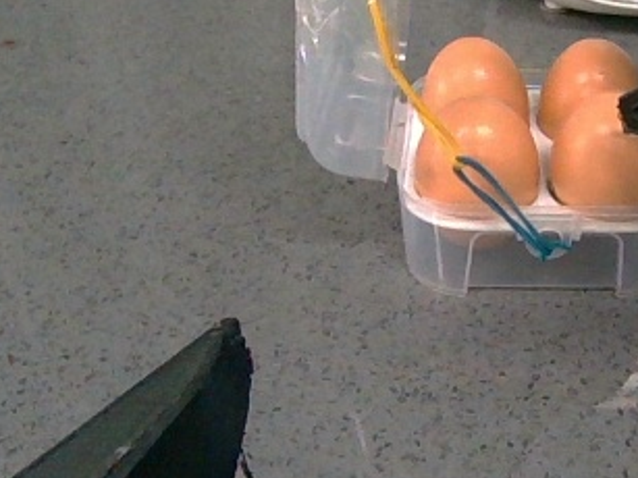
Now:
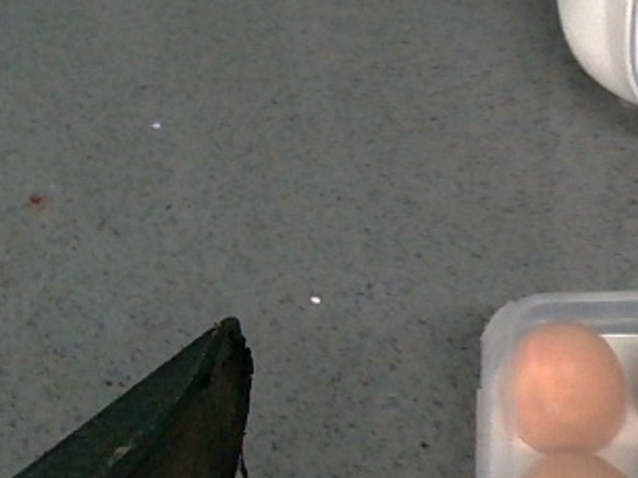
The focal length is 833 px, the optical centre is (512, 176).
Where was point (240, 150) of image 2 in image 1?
[200, 23]
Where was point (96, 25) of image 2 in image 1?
out of view
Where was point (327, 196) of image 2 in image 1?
[276, 48]
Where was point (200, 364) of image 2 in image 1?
on the gripper
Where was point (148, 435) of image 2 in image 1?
on the gripper
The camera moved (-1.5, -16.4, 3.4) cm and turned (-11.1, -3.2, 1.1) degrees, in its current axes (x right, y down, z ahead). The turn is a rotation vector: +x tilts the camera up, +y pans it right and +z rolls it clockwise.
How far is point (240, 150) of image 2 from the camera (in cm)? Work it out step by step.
Match in image 1: (200, 23)
Lens distortion: small
With the camera's turn undone = (200, 23) rotated by (11.1, 3.2, -1.1) degrees = (232, -141)
Parallax in y = -141 − 150 = -291 px
Pixels from centre = -141 − 176 = -317 px
Depth = (focal length × move down − pixels from centre × move ahead) ÷ parallax = (833 × (-16.4) − (-317) × 3.4) ÷ (-291) = (-13661.2 − (-1077.8)) ÷ (-291) = -12583.4 ÷ (-291) = 43.2 cm
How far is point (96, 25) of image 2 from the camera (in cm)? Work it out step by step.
Match in image 1: out of view, so can't triangulate
Estimated depth ≈ 51.9 cm
